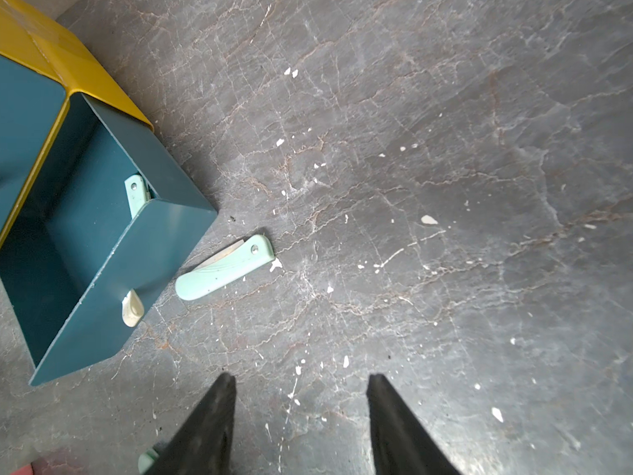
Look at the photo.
Operator: Is the claw left of the mint fruit knife @ [249, 254]?
Options: Yes | No
Robot: No
Operator: Would advancing the gripper 6cm along its pointing direction carry the fingertips beyond the point level with the mint fruit knife @ [249, 254]?
Options: No | Yes
Robot: No
